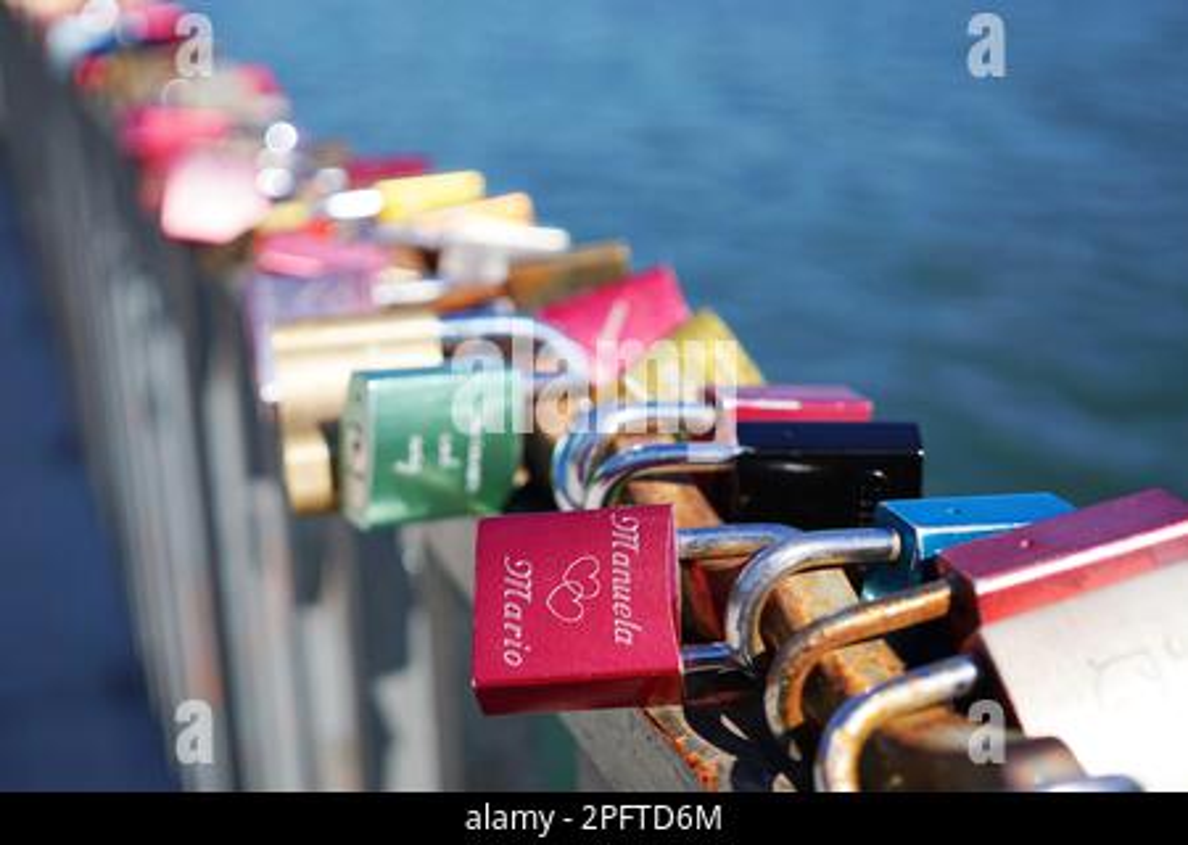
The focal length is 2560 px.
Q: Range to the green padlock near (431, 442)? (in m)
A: 0.548 m
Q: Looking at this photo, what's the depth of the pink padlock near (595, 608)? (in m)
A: 0.432 m
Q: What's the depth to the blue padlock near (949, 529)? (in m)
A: 0.433 m
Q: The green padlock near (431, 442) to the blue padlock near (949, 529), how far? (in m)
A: 0.150 m
